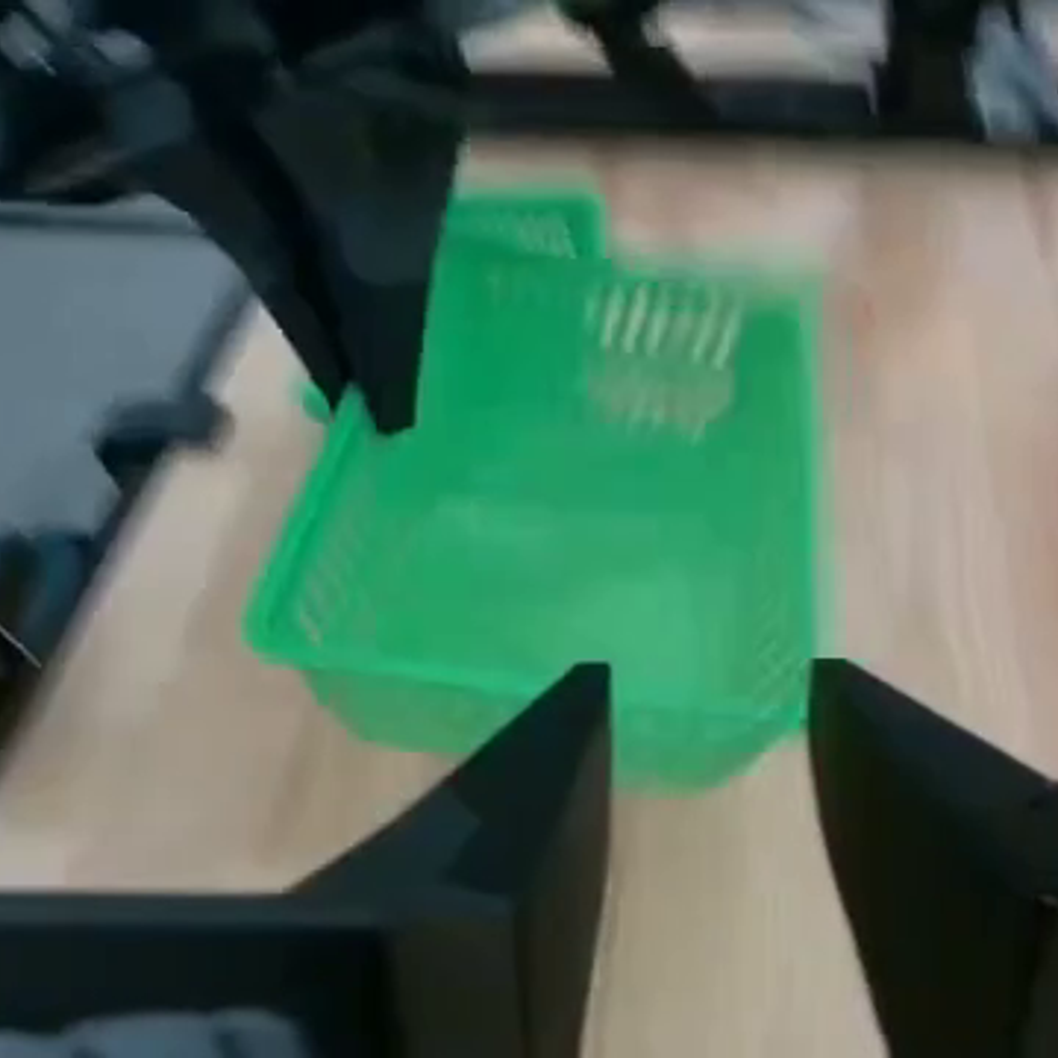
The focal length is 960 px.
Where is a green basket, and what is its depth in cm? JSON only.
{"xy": [583, 524], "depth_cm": 27.6}
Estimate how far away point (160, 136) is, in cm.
20.0
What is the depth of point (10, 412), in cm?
175.1
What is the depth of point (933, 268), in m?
0.50
